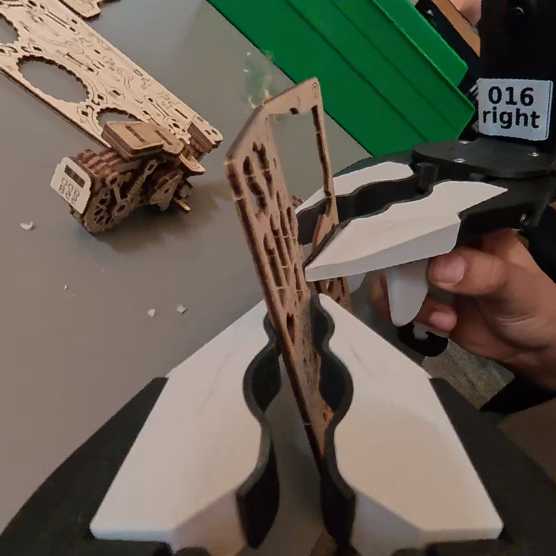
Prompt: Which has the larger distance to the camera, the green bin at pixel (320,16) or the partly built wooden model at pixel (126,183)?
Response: Farther: the green bin

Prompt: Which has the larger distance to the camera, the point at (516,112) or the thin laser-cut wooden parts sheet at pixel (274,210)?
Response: Farther: the point at (516,112)

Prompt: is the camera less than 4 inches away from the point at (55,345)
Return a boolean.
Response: false

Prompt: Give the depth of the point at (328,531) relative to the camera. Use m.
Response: 0.162 metres.

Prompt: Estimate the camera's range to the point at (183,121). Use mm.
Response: That's 301 millimetres.

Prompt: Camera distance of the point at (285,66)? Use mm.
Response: The camera is 466 millimetres from the point at (285,66).

